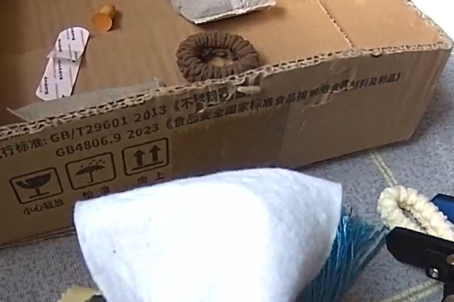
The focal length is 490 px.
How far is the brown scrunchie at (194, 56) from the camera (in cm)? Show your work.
Physical size ~ 4.6 cm
Edge pixels: (177, 59), (256, 50)
Apparent size = sqrt((256 - 177)**2 + (59 - 50)**2) = 80 px
Depth = focal length * physical size / apparent size = 490 * 4.6 / 80 = 28.2 cm
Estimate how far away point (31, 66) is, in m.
0.276
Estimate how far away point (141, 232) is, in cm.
14.0
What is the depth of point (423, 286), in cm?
22.3
